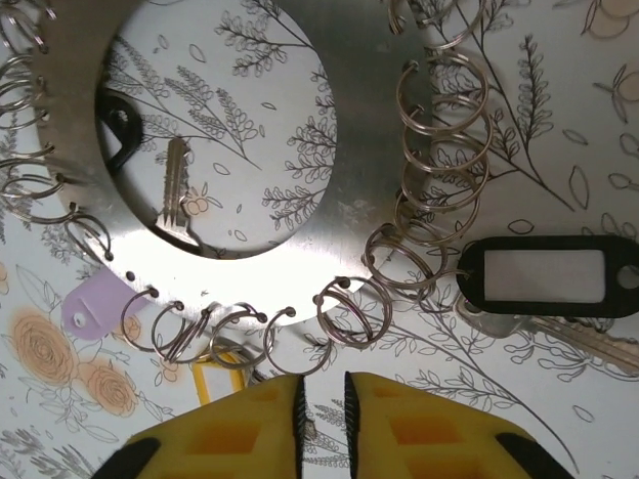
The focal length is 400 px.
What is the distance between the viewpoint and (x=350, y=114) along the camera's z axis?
0.116 metres

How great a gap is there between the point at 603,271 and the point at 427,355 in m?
0.056

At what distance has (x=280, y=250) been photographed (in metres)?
0.133

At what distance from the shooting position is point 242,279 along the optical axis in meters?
0.140

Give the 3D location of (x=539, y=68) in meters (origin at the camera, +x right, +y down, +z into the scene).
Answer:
(0.055, -0.043, 0.099)

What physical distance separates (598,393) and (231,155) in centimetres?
13.5

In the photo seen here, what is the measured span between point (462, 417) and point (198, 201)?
0.109 metres

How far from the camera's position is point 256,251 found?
14.0cm

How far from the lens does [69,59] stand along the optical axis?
0.138 meters

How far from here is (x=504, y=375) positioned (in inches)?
4.89

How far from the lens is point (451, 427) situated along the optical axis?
0.068 meters

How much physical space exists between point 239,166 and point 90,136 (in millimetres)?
58

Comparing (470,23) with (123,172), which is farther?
(123,172)

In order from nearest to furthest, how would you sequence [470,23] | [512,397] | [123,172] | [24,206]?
1. [470,23]
2. [512,397]
3. [123,172]
4. [24,206]

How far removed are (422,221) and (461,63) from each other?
0.144ft

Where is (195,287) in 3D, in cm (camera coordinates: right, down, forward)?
(-4.6, 1.8, 14.7)

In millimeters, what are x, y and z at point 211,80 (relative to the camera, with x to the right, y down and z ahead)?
(-35, -51, 128)

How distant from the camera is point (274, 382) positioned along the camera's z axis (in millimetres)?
84

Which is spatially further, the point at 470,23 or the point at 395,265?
the point at 395,265

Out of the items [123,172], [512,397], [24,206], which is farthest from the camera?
[24,206]

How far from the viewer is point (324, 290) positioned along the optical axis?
0.132 meters

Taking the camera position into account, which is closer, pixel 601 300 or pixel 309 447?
pixel 601 300

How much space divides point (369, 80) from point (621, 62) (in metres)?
0.061
